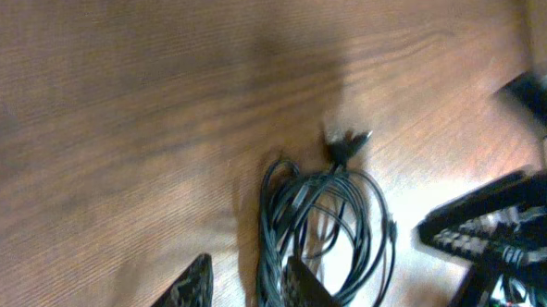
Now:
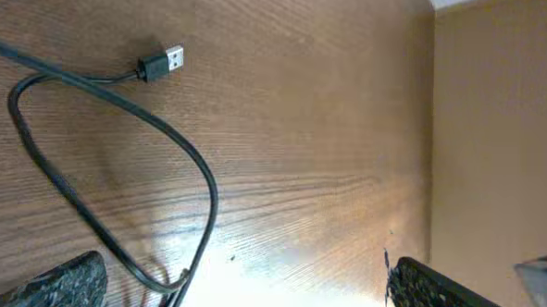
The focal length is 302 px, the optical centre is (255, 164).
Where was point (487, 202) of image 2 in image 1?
out of view
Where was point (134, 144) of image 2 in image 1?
[122, 46]
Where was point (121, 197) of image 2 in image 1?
[129, 109]
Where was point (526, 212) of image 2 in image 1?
out of view
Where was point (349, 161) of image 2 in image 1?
[407, 19]
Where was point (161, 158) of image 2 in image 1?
[161, 56]
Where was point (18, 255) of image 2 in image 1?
[39, 189]
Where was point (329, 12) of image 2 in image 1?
out of view
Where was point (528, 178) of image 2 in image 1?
out of view
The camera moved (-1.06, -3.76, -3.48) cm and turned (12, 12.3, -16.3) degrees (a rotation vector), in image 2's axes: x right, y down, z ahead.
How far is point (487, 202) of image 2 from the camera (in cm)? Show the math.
Match in image 1: out of view, so can't triangulate
Depth: about 72.3 cm
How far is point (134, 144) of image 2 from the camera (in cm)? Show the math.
Match in image 1: (122, 46)
Lens distortion: small
Without the rotation = (122, 46) rotated by (-12, -12.3, 16.3) degrees = (83, 63)
Disparity in y = 63 - 144 = -81 px
Pixels from centre = 63 - 164 = -101 px
Depth = (focal length * move down - pixels from centre * move ahead) / disparity = (302 * (-3.76) - (-101) * (-3.48)) / (-81) = (-1135.52 - 351.48) / (-81) = -1487 / (-81) = 18.4 cm
